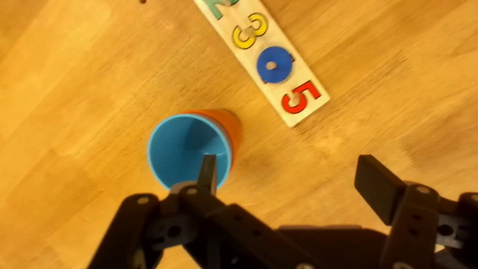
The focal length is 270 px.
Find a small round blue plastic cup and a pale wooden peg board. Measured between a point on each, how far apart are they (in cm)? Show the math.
Small round blue plastic cup: pixel (189, 136), depth ~ 33.6 cm
Pale wooden peg board: pixel (236, 12), depth ~ 29.3 cm
Difference in the image plane ~ 14.5 cm
Depth difference = 33.6 - 29.3 = 4.3 cm
Straight-line distance = sqrt(difference in the image plane**2 + depth difference**2) = sqrt(14.5**2 + 4.3**2) = 15.1 cm
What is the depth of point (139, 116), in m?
0.358
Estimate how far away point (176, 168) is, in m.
0.304
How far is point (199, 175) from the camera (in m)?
0.132
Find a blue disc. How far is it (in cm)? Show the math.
Location: (274, 54)
Opposite edges: (274, 46), (274, 83)
Apparent size = 83 - 46 = 37 px
Real size ~ 3.8 cm
Distance = focal length * real size / apparent size = 270 * 3.8 / 37 = 27.7 cm
